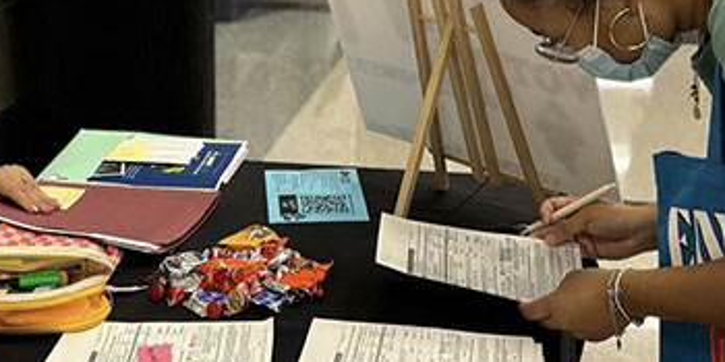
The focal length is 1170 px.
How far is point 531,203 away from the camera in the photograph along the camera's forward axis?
1.90 metres

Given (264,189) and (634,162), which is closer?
(264,189)

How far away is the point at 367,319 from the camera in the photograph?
149 centimetres

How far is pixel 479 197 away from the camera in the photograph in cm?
193

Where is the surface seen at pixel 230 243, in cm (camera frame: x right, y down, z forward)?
(-19, 9, 167)

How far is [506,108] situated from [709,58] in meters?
0.48

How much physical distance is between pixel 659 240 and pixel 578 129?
445mm

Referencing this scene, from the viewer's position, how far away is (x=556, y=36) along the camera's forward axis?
53.3 inches

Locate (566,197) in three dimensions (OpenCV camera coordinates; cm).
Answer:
(30, 2, 175)

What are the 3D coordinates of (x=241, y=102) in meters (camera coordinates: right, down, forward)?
(-0.48, -0.31, 4.62)

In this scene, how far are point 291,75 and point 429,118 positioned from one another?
10.5 feet

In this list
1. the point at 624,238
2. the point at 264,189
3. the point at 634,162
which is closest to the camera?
the point at 624,238

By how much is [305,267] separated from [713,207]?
1.82 ft

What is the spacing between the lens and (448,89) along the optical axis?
191cm

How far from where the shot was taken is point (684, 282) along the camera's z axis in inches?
50.3

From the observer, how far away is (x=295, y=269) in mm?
1582

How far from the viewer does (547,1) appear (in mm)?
1301

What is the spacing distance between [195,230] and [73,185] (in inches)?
10.2

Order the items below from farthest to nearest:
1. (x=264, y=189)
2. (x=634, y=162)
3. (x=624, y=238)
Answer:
(x=634, y=162) > (x=264, y=189) > (x=624, y=238)

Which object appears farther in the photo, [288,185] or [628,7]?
[288,185]

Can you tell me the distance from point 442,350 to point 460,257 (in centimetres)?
25

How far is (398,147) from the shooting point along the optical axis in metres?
4.26

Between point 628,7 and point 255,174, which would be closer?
point 628,7
